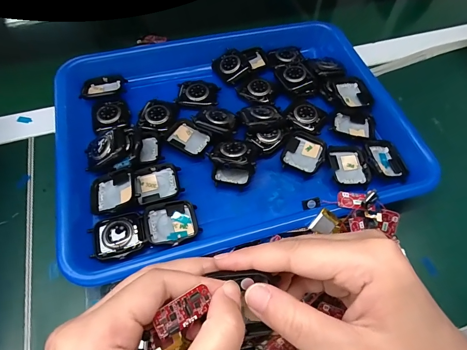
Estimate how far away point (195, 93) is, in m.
0.327
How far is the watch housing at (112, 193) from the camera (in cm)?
26.8
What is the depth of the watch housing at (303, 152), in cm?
29.8
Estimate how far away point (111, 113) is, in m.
0.308
